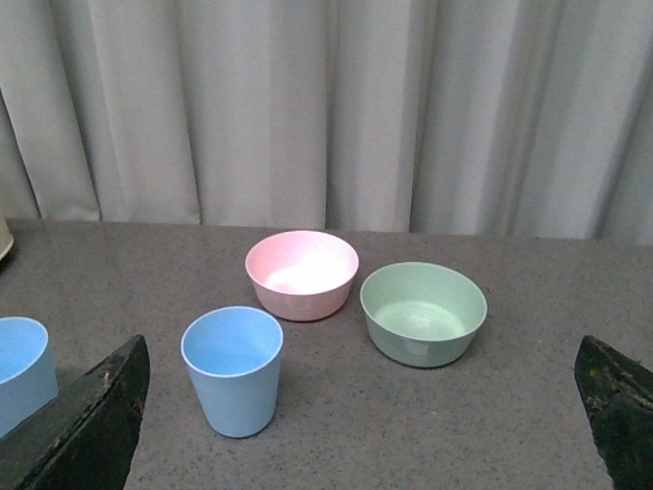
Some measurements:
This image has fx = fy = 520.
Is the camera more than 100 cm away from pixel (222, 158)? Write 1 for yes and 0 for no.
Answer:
0
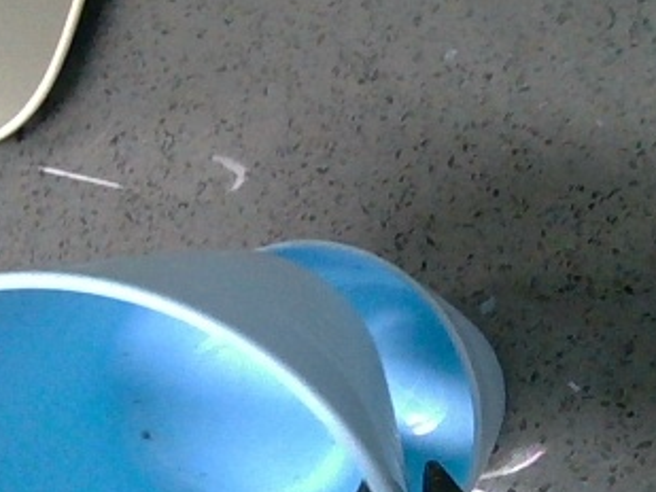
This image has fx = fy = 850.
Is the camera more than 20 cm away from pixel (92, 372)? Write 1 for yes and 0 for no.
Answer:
0
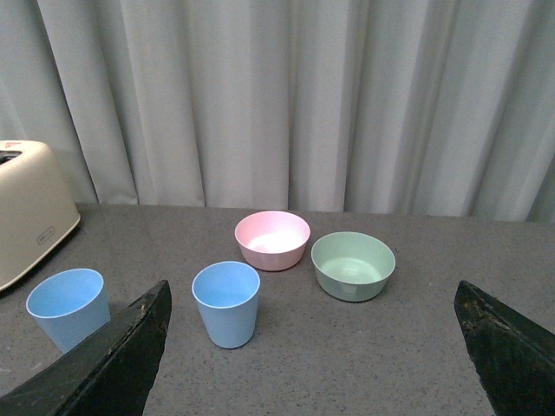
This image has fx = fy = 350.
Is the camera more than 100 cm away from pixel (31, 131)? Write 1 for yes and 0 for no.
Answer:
0
